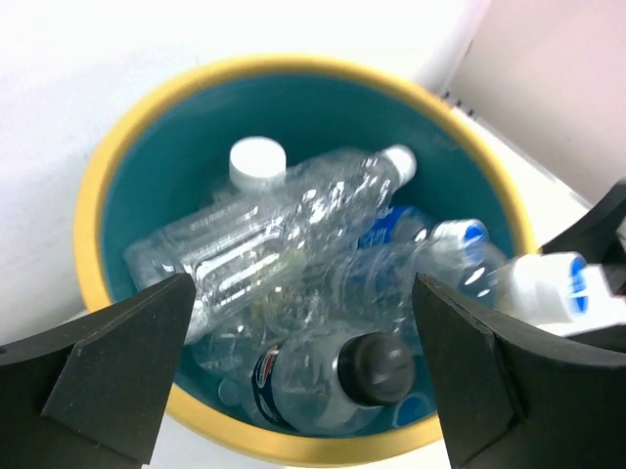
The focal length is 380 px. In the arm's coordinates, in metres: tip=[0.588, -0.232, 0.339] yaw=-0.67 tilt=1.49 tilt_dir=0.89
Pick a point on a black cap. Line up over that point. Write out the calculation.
Black cap: pixel (378, 369)
Going straight down, the gripper lands at: (289, 337)
Error right in the image ≈ 0.035 m
Error up in the image ≈ -0.026 m
Image right, in the arm's axes = (cos(yaw), sin(yaw)) = (cos(-0.67), sin(-0.67)) = (0.784, -0.621)
Image up, in the arm's axes = (-sin(yaw), cos(yaw)) = (0.621, 0.784)
Move = error right × image right + error up × image up = 0.035 × (0.784, -0.621) + (-0.026) × (0.621, 0.784) = (0.011, -0.042) m
Goal = tip + move = (0.588, -0.232) + (0.011, -0.042) = (0.599, -0.274) m
Length of the move = √(0.011² + (-0.042)²) = 0.043 m
Lined up before the move (within 0.02 m)? 0.043 ≥ 0.02, so no
